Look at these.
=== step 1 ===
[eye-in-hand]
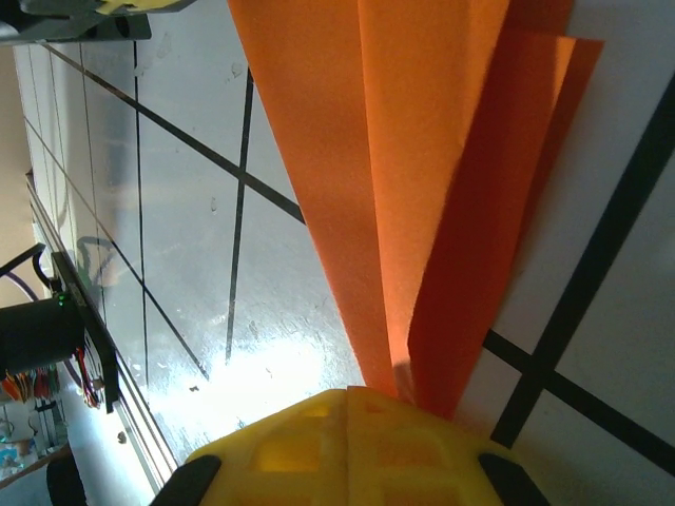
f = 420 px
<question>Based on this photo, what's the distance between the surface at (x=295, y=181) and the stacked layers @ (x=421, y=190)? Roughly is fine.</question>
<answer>4cm</answer>
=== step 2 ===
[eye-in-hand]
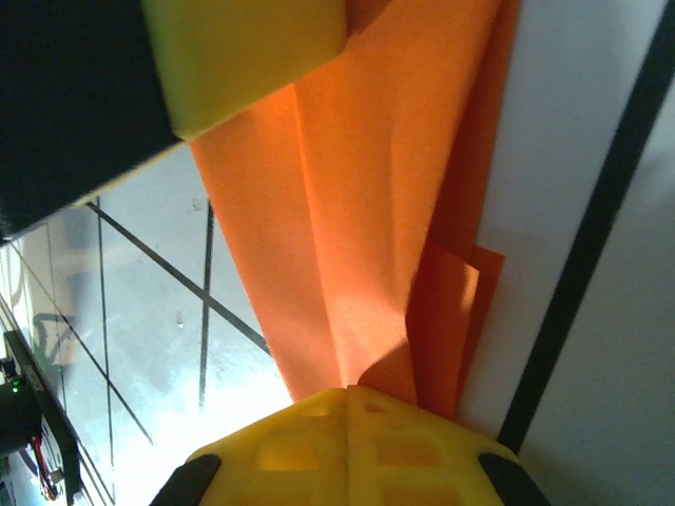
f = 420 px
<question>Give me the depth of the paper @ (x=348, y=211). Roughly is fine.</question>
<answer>8cm</answer>
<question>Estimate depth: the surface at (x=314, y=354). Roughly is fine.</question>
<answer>10cm</answer>
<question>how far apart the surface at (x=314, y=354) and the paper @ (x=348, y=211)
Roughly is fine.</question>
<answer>4cm</answer>
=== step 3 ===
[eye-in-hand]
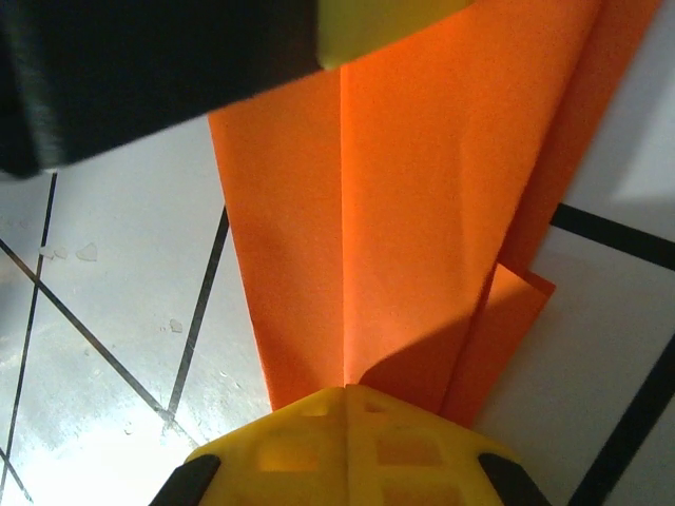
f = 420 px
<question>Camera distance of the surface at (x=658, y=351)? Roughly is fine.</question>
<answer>6cm</answer>
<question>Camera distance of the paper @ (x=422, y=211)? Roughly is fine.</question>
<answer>8cm</answer>
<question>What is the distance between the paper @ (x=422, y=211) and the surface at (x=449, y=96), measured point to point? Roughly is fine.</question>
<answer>2cm</answer>
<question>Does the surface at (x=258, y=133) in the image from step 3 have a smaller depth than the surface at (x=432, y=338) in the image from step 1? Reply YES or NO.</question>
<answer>NO</answer>
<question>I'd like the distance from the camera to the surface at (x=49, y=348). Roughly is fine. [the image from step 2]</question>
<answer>34cm</answer>
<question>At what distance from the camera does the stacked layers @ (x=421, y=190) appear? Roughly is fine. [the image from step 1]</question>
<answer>7cm</answer>
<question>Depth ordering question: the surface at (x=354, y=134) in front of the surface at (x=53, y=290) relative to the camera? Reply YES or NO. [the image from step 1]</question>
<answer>YES</answer>
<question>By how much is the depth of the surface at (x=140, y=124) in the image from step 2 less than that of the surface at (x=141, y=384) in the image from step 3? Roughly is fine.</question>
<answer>8cm</answer>
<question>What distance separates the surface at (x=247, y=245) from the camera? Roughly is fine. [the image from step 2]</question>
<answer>11cm</answer>
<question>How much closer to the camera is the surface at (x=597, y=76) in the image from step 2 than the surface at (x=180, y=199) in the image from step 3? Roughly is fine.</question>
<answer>7cm</answer>
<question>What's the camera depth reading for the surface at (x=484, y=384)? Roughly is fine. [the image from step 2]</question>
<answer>7cm</answer>
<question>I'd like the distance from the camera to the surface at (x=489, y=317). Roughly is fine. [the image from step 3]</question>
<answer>8cm</answer>
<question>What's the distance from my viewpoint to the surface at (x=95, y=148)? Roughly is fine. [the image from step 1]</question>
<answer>27cm</answer>
